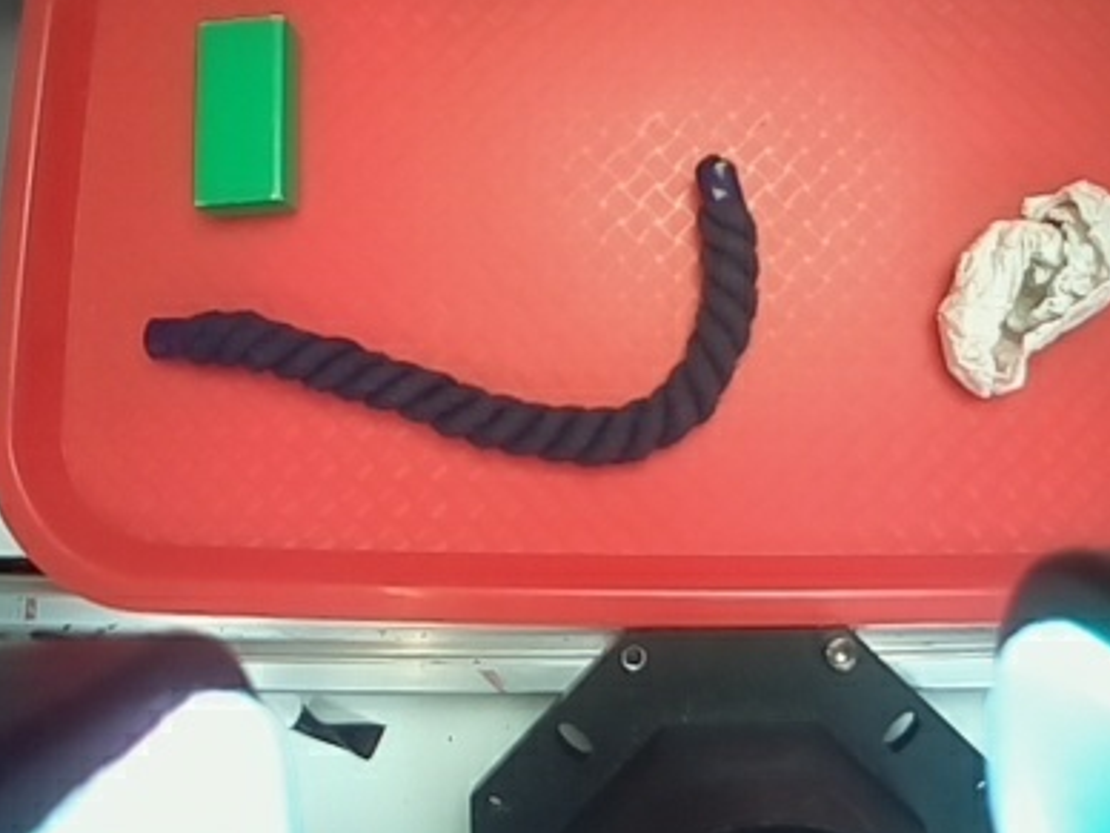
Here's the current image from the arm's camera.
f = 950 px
To slide the green block @ <241, 113> toward the centre of the photo, which side of it should you push on, right or left?
=> left
If the white paper @ <1034, 284> were slid straight up to the top edge of the photo, would it still be in the right half?
=> yes
Trimming one side off the image so that the white paper @ <1034, 284> is cut out, which side goes, the left or right?
=> right
